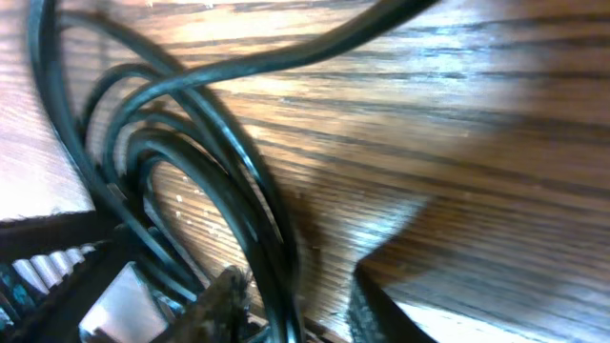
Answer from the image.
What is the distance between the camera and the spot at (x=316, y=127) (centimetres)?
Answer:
About 7.8 centimeters
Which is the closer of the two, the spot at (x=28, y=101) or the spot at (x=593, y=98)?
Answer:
The spot at (x=593, y=98)
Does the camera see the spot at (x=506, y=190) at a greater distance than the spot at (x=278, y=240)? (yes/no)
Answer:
No
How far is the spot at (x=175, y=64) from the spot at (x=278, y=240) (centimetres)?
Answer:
About 6.4 centimeters
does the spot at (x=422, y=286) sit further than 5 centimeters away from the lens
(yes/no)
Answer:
Yes
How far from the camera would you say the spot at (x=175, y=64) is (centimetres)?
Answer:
About 9.4 centimeters
